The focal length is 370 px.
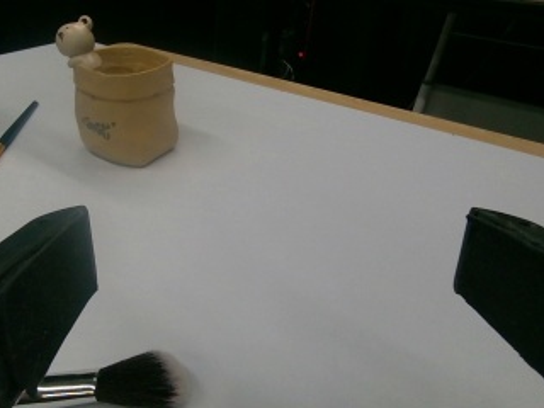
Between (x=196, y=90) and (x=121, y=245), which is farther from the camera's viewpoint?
(x=196, y=90)

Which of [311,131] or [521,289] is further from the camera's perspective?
[311,131]

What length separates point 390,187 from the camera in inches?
11.98

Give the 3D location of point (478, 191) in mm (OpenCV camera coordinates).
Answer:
(165, -10, 311)

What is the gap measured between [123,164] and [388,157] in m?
0.23

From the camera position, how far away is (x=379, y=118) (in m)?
0.42

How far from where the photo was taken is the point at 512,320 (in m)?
0.08

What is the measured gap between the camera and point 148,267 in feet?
0.69

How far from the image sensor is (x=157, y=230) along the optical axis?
0.779ft

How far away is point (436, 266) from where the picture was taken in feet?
0.77

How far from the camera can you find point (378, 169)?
0.33 meters

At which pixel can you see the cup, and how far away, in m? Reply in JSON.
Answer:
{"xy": [124, 102], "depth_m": 0.261}

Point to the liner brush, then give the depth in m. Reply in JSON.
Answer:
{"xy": [9, 135], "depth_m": 0.315}

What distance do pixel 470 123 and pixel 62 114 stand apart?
5.286 ft

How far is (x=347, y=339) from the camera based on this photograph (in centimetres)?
18.7

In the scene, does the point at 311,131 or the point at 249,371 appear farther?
the point at 311,131

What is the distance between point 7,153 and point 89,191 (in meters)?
0.10

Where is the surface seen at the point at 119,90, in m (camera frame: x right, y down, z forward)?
(-0.109, -0.081, 0.255)

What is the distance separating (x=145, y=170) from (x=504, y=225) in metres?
0.26
